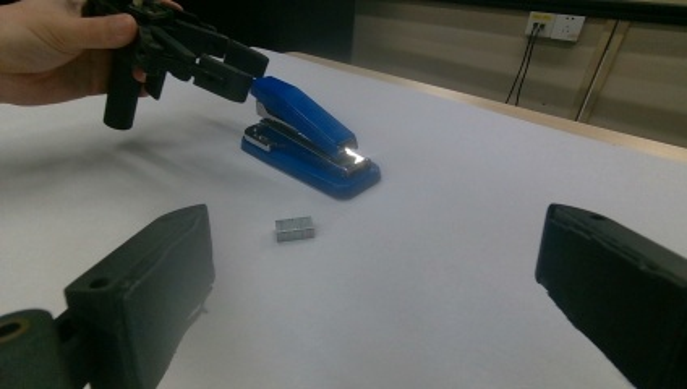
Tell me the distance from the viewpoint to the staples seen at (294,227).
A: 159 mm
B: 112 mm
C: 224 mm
C
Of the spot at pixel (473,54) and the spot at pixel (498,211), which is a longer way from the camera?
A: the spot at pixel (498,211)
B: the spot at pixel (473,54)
B
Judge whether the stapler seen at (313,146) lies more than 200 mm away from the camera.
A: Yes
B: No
A
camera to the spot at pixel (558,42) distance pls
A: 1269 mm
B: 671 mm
A
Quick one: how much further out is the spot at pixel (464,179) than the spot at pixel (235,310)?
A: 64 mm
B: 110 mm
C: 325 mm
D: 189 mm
B
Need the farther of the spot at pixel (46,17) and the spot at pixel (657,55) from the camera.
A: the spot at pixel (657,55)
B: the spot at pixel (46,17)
A
